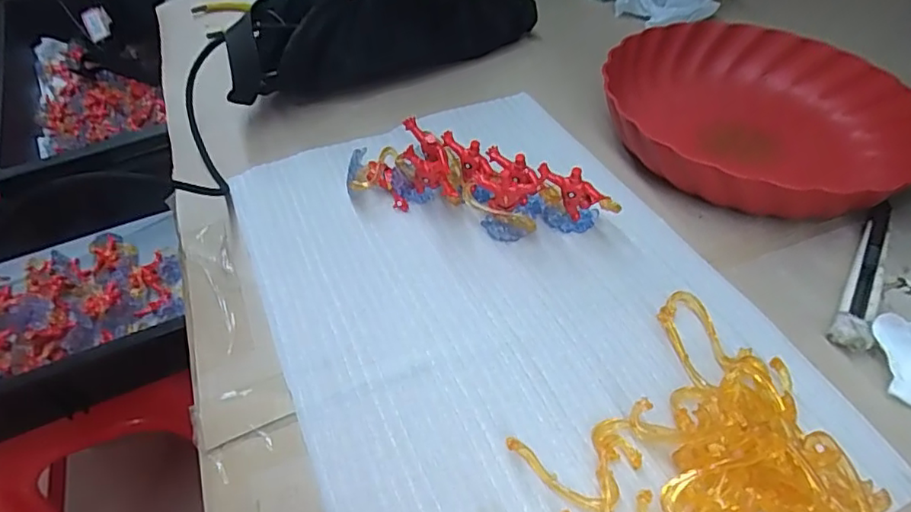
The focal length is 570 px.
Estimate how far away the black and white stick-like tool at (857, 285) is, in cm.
37.1
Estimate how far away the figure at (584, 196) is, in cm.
40.0
